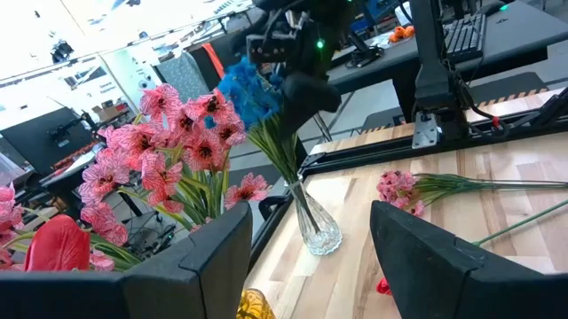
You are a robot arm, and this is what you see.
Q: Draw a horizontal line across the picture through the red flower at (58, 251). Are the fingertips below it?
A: No.
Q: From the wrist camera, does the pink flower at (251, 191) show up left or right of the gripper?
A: Left, as far as I can tell.
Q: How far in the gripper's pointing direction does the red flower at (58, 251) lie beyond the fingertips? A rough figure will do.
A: The red flower at (58, 251) is 3 cm ahead.
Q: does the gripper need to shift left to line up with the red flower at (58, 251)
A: yes
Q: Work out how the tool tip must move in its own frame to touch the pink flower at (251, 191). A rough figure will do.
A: It's 4 cm left, 4 cm down and 9 cm forward.
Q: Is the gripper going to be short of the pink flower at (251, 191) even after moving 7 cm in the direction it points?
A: yes
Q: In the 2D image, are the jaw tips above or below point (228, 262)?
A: The jaw tips appear above point (228, 262) in the 2D image.
